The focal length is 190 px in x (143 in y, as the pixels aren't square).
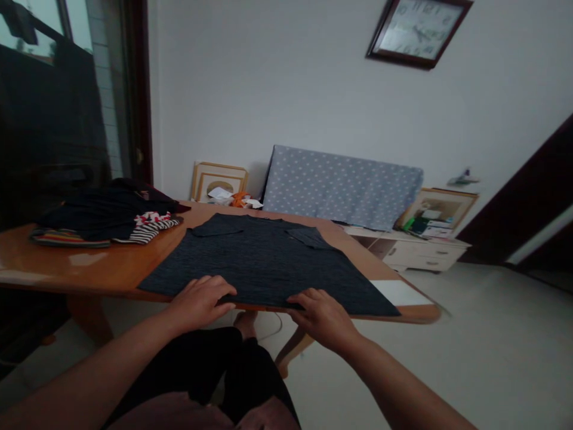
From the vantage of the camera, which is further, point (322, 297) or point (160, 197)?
point (160, 197)

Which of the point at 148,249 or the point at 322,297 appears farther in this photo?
the point at 148,249

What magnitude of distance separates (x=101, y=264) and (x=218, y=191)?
4.518ft

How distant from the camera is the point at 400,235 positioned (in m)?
2.030

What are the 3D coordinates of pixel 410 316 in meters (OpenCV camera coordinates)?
(0.277, 0.310, 0.484)

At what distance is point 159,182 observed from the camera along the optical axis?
1.569 meters

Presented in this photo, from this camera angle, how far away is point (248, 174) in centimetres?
172.6

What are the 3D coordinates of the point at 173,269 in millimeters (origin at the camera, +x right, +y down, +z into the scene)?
(-279, 178, 422)

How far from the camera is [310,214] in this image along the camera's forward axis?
1810 mm

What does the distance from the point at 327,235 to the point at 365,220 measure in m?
1.254

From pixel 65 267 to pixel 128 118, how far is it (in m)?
1.363

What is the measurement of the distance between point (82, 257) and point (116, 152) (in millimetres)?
1359

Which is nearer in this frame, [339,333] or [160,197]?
[339,333]

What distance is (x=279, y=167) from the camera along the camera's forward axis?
1.522m

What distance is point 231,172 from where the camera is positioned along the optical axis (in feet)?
5.696

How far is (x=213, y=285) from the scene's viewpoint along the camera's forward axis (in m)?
0.344

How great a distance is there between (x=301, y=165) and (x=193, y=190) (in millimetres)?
1035

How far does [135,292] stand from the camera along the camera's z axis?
0.344 meters

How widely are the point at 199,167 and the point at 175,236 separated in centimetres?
131.6

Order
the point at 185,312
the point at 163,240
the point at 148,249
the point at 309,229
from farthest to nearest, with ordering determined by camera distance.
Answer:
the point at 309,229, the point at 163,240, the point at 148,249, the point at 185,312

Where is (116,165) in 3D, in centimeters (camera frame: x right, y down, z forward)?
(-129.0, -50.9, 126.6)

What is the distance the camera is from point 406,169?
5.929 ft

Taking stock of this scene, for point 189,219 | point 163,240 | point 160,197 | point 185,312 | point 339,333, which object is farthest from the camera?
point 189,219
